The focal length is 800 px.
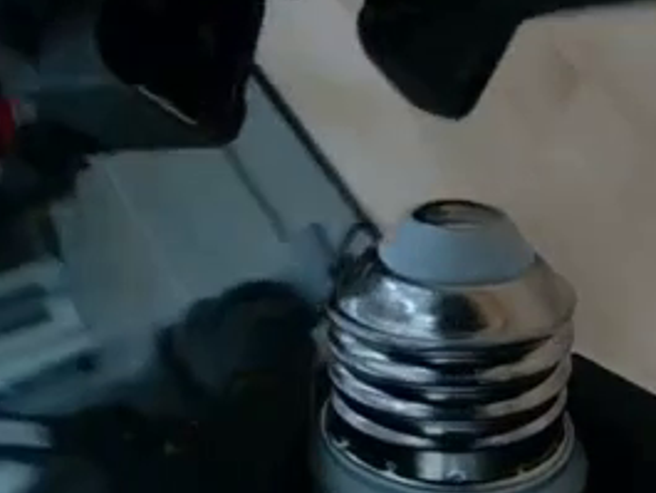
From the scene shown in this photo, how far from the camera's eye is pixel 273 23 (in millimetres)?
580

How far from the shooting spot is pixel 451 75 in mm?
214

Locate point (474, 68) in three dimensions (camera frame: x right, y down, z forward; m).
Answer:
(0.039, -0.047, 0.211)

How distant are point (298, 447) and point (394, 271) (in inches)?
0.76

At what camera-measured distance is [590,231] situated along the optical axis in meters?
0.349

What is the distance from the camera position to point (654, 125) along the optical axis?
11.60 inches

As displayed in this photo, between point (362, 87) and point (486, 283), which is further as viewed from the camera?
point (362, 87)

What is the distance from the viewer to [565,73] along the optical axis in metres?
0.329

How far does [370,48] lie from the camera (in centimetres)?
21.9

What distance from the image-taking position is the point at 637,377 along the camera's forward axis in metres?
0.352

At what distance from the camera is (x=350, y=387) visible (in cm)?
7.9

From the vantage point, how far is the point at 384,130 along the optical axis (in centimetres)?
48.6

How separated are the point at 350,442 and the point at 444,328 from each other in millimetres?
15

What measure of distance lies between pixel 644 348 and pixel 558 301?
290 millimetres

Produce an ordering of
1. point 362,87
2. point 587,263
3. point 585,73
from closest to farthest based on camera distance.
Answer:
point 585,73
point 587,263
point 362,87

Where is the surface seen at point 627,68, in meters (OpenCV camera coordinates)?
(0.113, -0.067, 0.298)

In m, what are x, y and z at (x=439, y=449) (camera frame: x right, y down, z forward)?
(0.010, 0.019, 0.075)

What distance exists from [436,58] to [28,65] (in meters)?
0.100

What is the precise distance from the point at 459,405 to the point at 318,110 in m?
0.499

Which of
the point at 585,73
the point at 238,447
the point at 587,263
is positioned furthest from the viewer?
the point at 587,263

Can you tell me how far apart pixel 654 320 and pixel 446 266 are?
0.928 ft

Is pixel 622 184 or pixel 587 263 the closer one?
pixel 622 184

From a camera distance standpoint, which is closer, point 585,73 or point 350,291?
point 350,291
